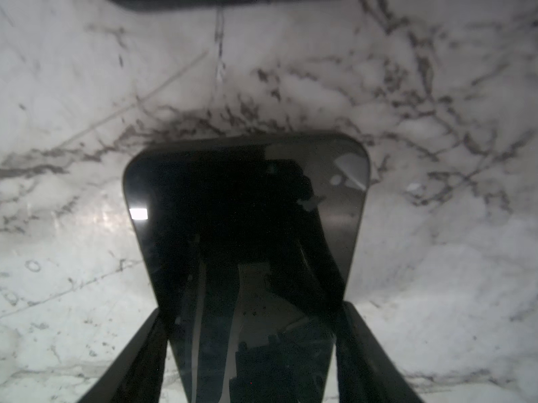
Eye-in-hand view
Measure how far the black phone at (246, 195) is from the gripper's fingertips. 2.3 inches, roughly.
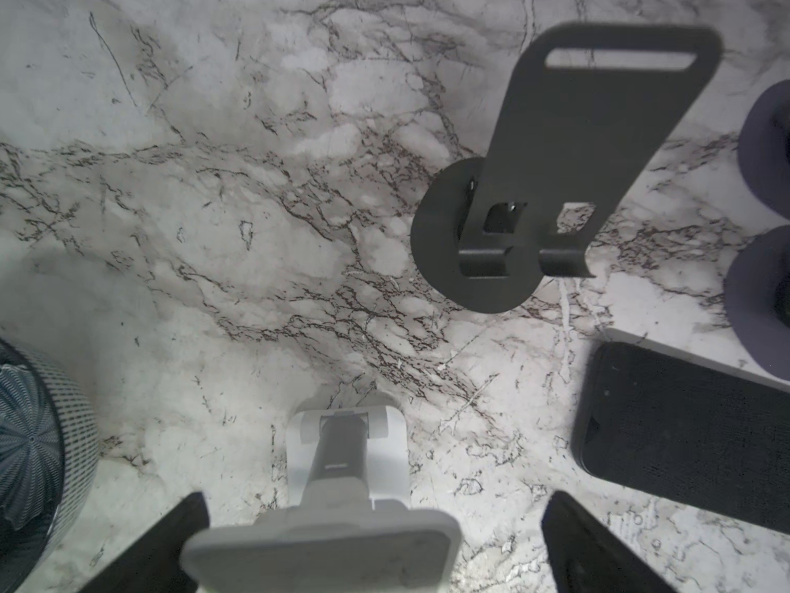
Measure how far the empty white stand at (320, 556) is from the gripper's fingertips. 0.7 inches, roughly.
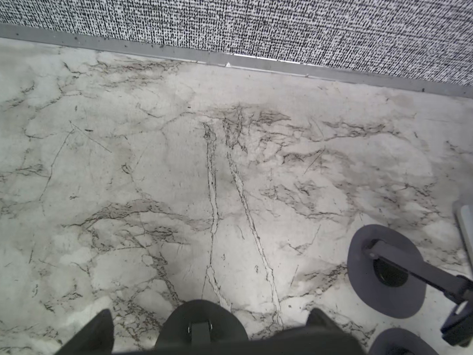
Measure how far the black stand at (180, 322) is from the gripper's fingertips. 4.8 inches, roughly.
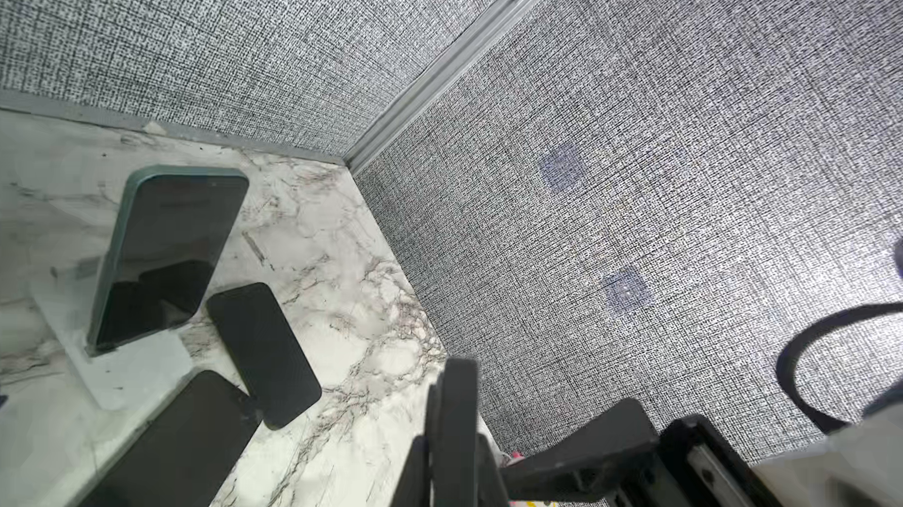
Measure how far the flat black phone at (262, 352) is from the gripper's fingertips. 12.8 inches, roughly.
